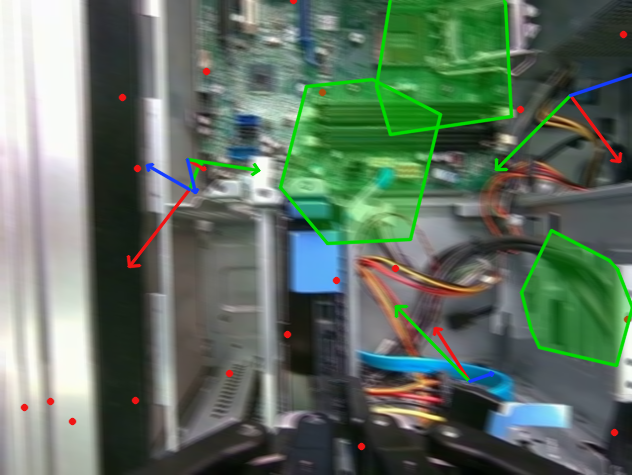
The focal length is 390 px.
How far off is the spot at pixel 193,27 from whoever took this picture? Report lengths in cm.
29.8 centimetres
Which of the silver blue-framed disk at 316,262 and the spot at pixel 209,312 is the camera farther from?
The spot at pixel 209,312
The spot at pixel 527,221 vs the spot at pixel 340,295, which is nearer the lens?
The spot at pixel 340,295
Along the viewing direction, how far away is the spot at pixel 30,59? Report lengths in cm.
31.2 centimetres
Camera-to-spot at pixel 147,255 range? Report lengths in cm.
15.3 centimetres
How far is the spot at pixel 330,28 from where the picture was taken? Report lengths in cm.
30.6 centimetres
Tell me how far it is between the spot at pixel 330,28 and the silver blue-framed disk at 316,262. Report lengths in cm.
22.6 centimetres
